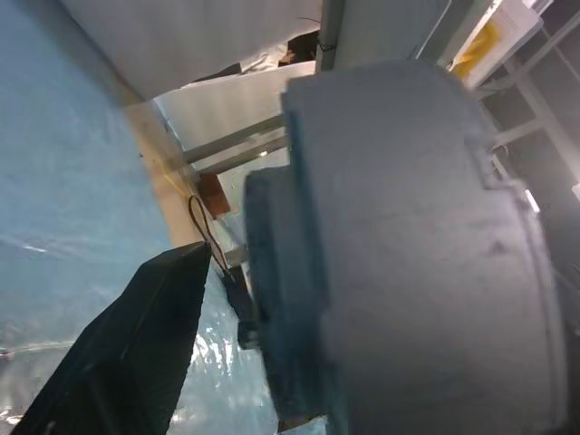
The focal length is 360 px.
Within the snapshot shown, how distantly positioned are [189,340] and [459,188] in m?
0.070

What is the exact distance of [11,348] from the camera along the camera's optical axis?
0.159 meters

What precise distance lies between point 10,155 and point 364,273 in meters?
0.262

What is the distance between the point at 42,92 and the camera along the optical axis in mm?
311

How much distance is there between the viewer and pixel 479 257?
53 mm

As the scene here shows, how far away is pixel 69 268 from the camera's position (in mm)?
232

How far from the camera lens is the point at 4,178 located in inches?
8.21

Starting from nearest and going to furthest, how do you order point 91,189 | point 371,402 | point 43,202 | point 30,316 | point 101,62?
point 371,402, point 30,316, point 43,202, point 91,189, point 101,62

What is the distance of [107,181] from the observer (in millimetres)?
368

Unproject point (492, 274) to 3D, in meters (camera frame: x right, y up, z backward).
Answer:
(0.030, -0.008, -0.052)

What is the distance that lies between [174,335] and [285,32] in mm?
798

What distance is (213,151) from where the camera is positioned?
1039 mm

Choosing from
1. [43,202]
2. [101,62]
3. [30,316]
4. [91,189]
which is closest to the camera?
[30,316]

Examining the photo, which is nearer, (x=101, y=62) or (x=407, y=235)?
(x=407, y=235)

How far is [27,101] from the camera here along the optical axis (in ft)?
0.913

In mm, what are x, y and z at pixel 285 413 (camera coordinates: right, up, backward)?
(-1, -35, -64)

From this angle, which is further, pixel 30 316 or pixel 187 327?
pixel 30 316

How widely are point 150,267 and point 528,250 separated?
72 millimetres

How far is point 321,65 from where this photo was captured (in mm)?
807

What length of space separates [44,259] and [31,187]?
2.18 inches

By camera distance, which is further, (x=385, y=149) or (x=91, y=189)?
(x=91, y=189)

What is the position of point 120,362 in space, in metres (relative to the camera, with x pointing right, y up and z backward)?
(-0.028, -0.024, -0.058)

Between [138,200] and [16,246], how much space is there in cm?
25.1
